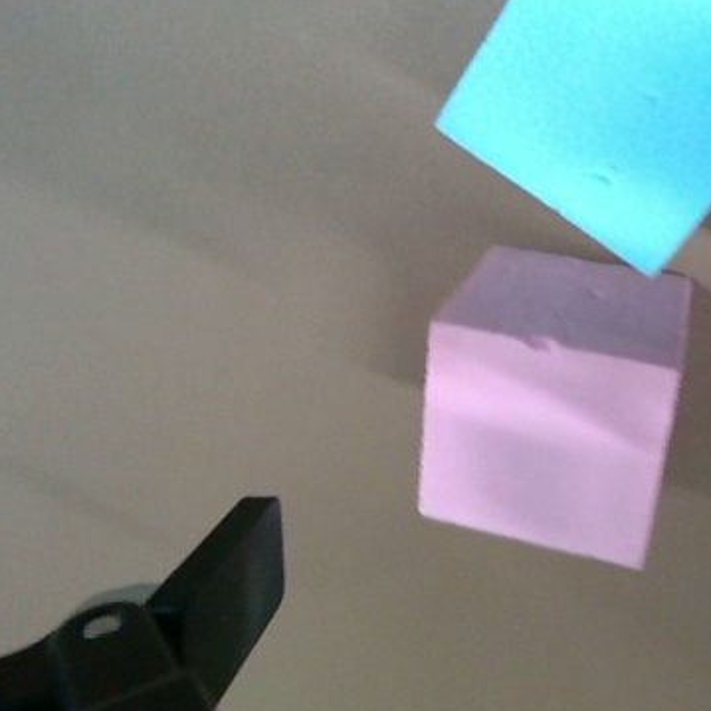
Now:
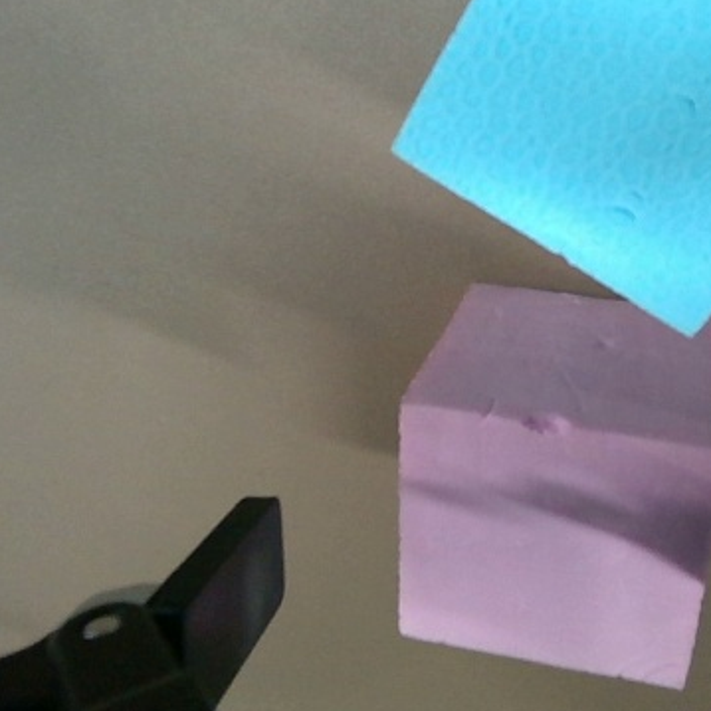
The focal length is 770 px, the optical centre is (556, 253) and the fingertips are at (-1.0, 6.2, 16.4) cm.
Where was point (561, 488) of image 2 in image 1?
[550, 395]
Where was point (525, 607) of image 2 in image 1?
[518, 493]
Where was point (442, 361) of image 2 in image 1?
[464, 295]
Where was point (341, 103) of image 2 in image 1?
[396, 92]
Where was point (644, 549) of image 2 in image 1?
[612, 448]
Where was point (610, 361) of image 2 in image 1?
[598, 305]
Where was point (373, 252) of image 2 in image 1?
[414, 215]
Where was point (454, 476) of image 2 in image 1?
[469, 382]
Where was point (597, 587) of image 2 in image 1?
[574, 478]
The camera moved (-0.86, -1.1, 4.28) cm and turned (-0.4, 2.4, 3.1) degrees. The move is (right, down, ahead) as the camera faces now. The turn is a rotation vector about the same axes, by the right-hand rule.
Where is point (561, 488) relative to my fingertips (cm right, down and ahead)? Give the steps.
Match in image 1: (550, 395)
Lens distortion: small
With the camera's turn undone = (550, 395) rotated by (0.4, -2.4, -3.1) degrees = (525, 391)
Disparity in y = 391 - 488 = -97 px
Pixels from centre = 391 - 253 = 138 px
Depth = (focal length × move down - pixels from centre × move ahead) / disparity = (770 × (-1.1) - 138 × 4.28) / (-97) = (-847 - 590.64) / (-97) = -1437.64 / (-97) = 14.8 cm
Right of the camera = (x - centre x) × depth / focal length = (561 - 556) × 14.8 / 770 = 0.1 cm
Down from the camera = (y - centre y) × depth / focal length = (488 - 253) × 14.8 / 770 = 4.5 cm
From the fingertips = (right, down, depth) - fingertips = (0.1, 4.5, 14.8) - (-1.0, 6.2, 16.4) = (1.1, -1.7, -1.6) cm
Between the fingers? no
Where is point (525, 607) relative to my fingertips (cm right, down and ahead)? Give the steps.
Match in image 1: (518, 493)
Lens distortion: small
With the camera's turn undone = (518, 493) rotated by (0.4, -2.4, -3.1) degrees = (499, 490)
Disparity in y = 490 - 607 = -117 px
Pixels from centre = 490 - 253 = 237 px
Depth = (focal length × move down - pixels from centre × move ahead) / disparity = (770 × (-1.1) - 237 × 4.28) / (-117) = (-847 - 1014.36) / (-117) = -1861.36 / (-117) = 15.9 cm
Right of the camera = (x - centre x) × depth / focal length = (525 - 556) × 15.9 / 770 = -0.6 cm
Down from the camera = (y - centre y) × depth / focal length = (607 - 253) × 15.9 / 770 = 7.3 cm
From the fingertips = (right, down, depth) - fingertips = (-0.6, 7.3, 15.9) - (-1.0, 6.2, 16.4) = (0.4, 1.1, -0.5) cm
Between the fingers? maybe
